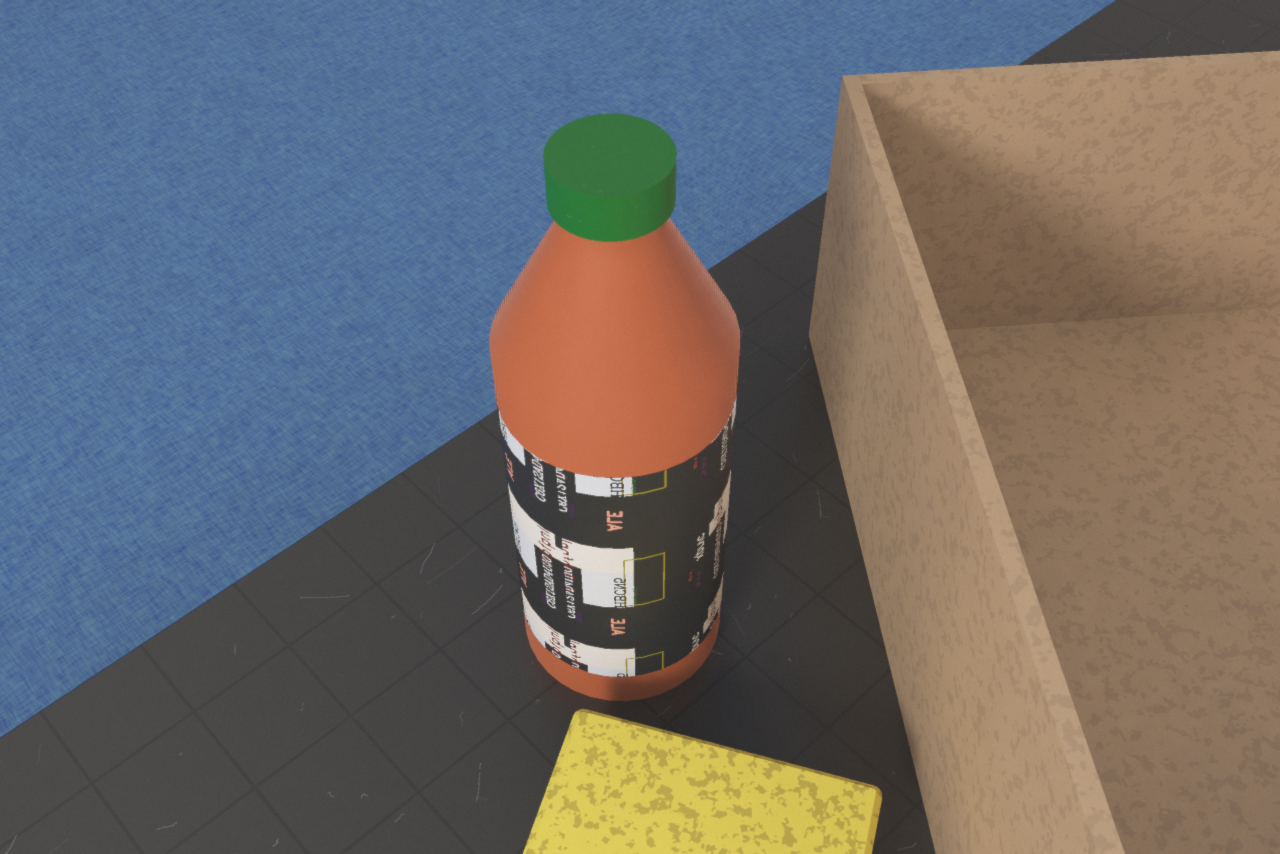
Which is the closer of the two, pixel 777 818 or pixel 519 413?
pixel 519 413

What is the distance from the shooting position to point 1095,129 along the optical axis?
0.452 m

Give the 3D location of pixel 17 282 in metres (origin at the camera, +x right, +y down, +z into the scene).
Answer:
(-0.714, -0.166, 1.516)

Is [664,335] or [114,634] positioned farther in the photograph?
[114,634]

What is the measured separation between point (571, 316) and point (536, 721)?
0.516 feet

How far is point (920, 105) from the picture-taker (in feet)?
1.438

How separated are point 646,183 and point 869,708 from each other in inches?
7.97

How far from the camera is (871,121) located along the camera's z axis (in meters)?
0.417

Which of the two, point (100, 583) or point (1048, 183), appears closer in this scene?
point (1048, 183)

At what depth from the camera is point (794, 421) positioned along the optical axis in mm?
494

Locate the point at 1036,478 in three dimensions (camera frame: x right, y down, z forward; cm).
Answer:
(14.1, 1.8, 47.2)

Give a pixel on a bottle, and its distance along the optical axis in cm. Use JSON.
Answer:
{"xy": [617, 419], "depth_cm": 31.7}

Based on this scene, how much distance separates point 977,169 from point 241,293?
118.9 cm

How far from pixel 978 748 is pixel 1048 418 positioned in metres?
0.189

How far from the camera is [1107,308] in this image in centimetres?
52.0

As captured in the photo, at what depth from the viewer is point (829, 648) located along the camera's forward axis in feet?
1.409

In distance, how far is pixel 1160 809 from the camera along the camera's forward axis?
390 millimetres

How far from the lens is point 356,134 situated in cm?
169.6
